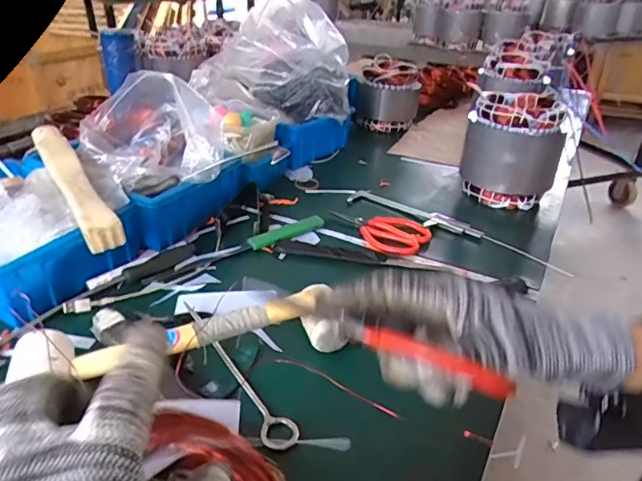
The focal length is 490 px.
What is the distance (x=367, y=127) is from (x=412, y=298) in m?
0.899

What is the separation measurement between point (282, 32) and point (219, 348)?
61.7 cm

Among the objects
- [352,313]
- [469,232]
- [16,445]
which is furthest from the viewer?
[469,232]

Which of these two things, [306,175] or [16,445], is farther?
[306,175]

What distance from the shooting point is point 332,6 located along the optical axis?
206.9 centimetres

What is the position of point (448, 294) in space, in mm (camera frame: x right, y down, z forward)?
(75, 32, 292)

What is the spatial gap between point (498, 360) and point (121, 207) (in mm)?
527

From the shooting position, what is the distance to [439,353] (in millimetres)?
262

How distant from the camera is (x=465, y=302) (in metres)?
0.288

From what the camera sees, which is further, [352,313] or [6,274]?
[6,274]

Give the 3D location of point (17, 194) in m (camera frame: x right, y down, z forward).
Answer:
(-0.373, -0.057, 0.605)

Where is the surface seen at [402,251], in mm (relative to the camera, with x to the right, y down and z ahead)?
(114, 15, 691)

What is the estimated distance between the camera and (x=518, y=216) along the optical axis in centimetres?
81.4

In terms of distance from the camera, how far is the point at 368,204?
2.702 feet

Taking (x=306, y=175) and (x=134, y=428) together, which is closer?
(x=134, y=428)

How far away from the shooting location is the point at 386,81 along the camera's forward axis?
1.106 meters

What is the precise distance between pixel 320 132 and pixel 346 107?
0.068 m

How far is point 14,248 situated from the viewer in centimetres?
57.9

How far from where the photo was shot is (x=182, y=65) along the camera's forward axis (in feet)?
3.582

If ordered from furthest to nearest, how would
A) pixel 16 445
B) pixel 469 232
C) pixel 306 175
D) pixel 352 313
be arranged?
pixel 306 175 → pixel 469 232 → pixel 352 313 → pixel 16 445

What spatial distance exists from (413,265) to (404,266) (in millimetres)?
12

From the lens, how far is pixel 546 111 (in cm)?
77.5

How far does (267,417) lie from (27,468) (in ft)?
1.042
